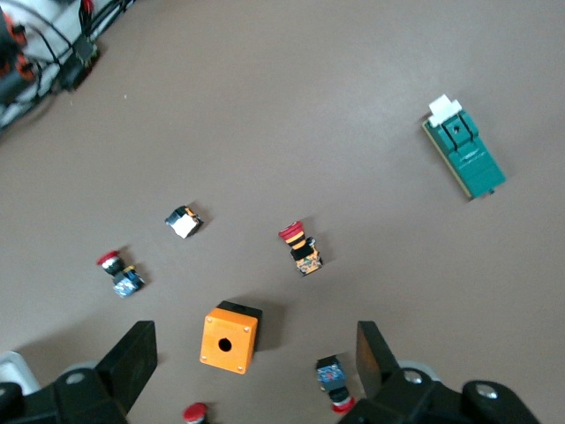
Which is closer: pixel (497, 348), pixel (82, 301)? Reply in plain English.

Comparing pixel (497, 348) with pixel (82, 301), the nearer to the camera is pixel (497, 348).

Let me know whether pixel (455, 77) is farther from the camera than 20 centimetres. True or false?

True

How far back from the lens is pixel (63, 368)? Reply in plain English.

The camera depth at pixel (63, 368) is 65.0 centimetres.

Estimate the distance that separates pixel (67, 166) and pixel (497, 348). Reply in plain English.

A straight line from pixel (67, 166) to pixel (497, 348) would be 74.1 centimetres long.

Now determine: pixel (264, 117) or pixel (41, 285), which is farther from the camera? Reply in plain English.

Out of pixel (264, 117) and pixel (41, 285), the one further from the camera is pixel (41, 285).

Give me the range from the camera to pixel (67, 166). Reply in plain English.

In this image, the depth of pixel (67, 166) is roughly 58.8 centimetres.

